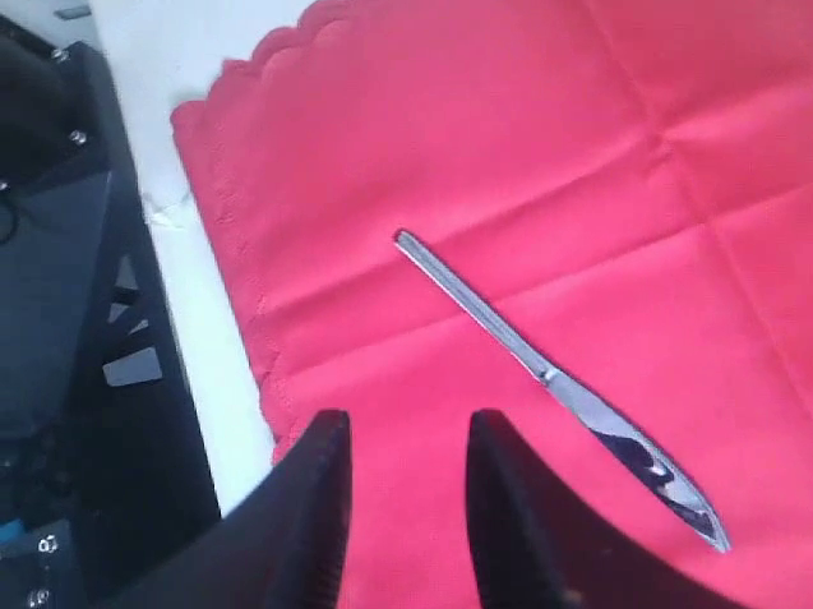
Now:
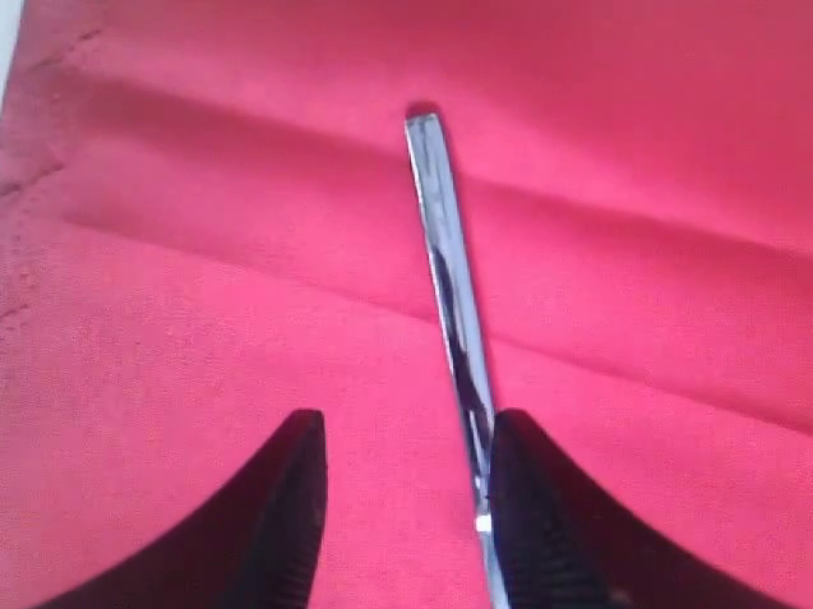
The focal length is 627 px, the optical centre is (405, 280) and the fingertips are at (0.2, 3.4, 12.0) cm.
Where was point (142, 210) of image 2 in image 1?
[318, 350]
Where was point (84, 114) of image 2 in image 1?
[276, 328]
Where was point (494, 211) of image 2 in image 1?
[454, 247]
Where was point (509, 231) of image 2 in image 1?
[466, 251]
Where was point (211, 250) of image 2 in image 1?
[353, 347]
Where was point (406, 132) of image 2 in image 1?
[397, 245]
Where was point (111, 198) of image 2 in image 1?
[304, 352]
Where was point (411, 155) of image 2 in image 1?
[404, 251]
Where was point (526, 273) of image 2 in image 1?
[486, 263]
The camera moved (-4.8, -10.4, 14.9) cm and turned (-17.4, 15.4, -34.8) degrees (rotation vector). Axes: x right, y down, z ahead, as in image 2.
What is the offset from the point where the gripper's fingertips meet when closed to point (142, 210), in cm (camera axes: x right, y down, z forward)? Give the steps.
In image 1: (318, 350)
Lens distortion: small
Corrected for the turn = (318, 350) rotated by (17.4, -15.4, 34.8) degrees = (172, 42)
Shift in y = 42 - 210 = -168 px
Pixels from centre = 42 - 280 = -238 px
Depth = (focal length * move down - pixels from centre * move ahead) / shift = (627 * (-10.4) - (-238) * 14.9) / (-168) = (-6520.8 - (-3546.2)) / (-168) = -2974.6 / (-168) = 17.7 cm
Right of the camera = (x - centre x) * depth / focal length = (142 - 405) * 17.7 / 627 = -7.4 cm
Down from the camera = (y - centre y) * depth / focal length = (210 - 280) * 17.7 / 627 = -2.0 cm
From the fingertips = (right, down, depth) - fingertips = (-7.4, -2.0, 17.7) - (0.2, 3.4, 12.0) = (-7.6, -5.4, 5.7) cm
Would closing now pinch that exact spot? no
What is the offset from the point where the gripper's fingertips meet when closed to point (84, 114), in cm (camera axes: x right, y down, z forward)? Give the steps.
In image 1: (276, 328)
Lens distortion: small
Corrected for the turn = (276, 328) rotated by (17.4, -15.4, 34.8) degrees = (141, -10)
Shift in y = -10 - 114 = -124 px
Pixels from centre = -10 - 280 = -290 px
Depth = (focal length * move down - pixels from centre * move ahead) / shift = (627 * (-10.4) - (-290) * 14.9) / (-124) = (-6520.8 - (-4321)) / (-124) = -2199.8 / (-124) = 17.7 cm
Right of the camera: about -8.9 cm
Down from the camera: about -4.6 cm
From the fingertips = (right, down, depth) - fingertips = (-8.9, -4.6, 17.7) - (0.2, 3.4, 12.0) = (-9.1, -8.0, 5.7) cm
Would closing now pinch that exact spot? no
